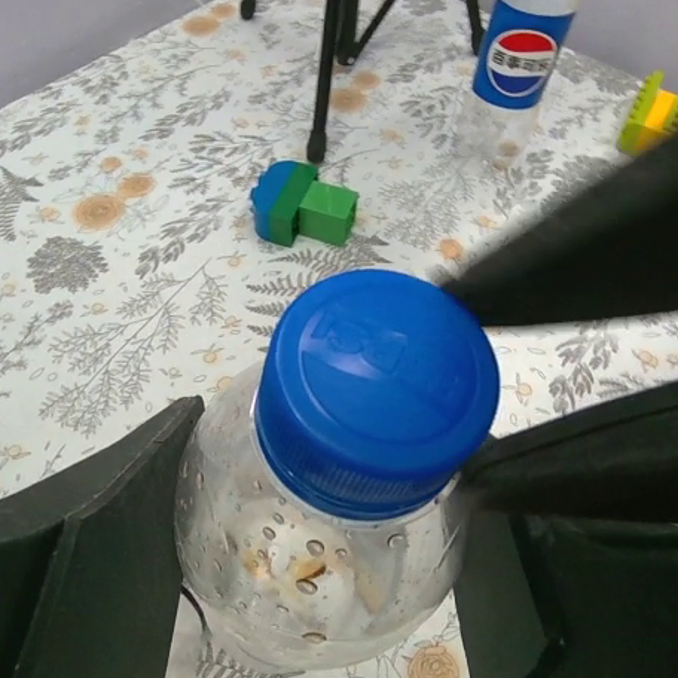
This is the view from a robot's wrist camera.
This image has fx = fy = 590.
- If I nudge the Pepsi bottle at [533, 14] closer to the round blue plastic screw cap at [376, 396], which way does it travel in the photo, right or left?
- Left
- If this shot were displayed mirrored, like a selfie preview, is the round blue plastic screw cap at [376, 396] on the left or right of the Pepsi bottle at [533, 14]?
- Right
- Sweeping upward from the bottom border of the picture, would the round blue plastic screw cap at [376, 396] be reached before the Pepsi bottle at [533, 14]?
- Yes
